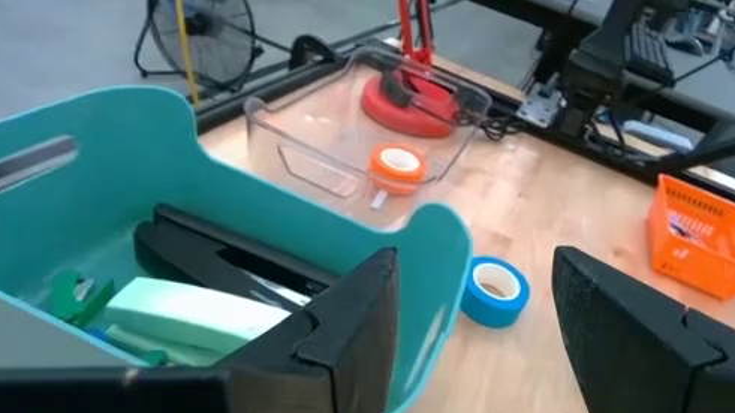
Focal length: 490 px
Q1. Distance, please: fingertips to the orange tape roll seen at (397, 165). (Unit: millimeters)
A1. 419

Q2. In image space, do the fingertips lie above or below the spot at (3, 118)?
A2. Below.

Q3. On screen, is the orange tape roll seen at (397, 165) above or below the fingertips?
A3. Above.

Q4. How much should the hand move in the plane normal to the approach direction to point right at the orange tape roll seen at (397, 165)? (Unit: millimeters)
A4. left by 46, then down by 111

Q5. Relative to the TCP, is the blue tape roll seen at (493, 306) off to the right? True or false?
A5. True.

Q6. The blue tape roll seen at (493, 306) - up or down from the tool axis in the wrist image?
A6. down

